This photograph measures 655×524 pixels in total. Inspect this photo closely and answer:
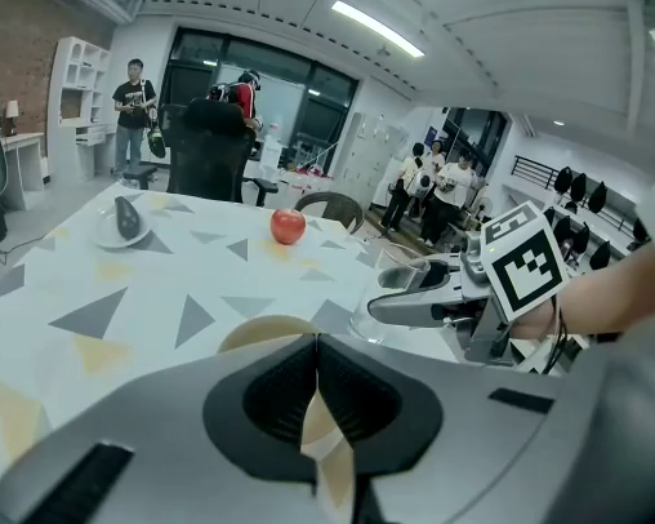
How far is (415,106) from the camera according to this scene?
10.115ft

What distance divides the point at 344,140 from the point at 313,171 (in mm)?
833

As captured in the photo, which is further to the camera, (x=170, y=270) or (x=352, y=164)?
(x=352, y=164)

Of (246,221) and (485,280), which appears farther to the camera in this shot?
(246,221)

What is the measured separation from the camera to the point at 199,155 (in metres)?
0.854

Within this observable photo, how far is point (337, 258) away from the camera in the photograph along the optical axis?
44.8cm

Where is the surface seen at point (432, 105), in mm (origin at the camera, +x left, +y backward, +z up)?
(-2024, -2716, 2836)

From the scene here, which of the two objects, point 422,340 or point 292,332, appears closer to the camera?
point 292,332

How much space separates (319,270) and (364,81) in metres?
4.011

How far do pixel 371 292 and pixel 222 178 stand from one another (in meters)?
1.126

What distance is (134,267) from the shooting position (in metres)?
0.211

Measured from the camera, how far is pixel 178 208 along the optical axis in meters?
0.379

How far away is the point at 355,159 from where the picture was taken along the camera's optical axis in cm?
316.0

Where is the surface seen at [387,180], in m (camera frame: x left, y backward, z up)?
(-1.199, -3.543, 1.585)

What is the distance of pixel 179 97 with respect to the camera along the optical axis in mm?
2075

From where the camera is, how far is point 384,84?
8.989 feet

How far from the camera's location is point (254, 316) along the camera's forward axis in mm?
244

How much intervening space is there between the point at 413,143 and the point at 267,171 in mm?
3036

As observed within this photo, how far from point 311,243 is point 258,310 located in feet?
0.807

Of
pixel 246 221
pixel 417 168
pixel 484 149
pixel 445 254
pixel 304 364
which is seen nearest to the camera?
pixel 304 364

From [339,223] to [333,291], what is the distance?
1.141 ft

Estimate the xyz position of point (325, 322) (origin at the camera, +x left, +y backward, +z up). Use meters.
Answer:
(0.002, -0.280, -0.087)

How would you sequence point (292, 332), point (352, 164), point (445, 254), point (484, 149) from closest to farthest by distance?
point (292, 332), point (445, 254), point (352, 164), point (484, 149)
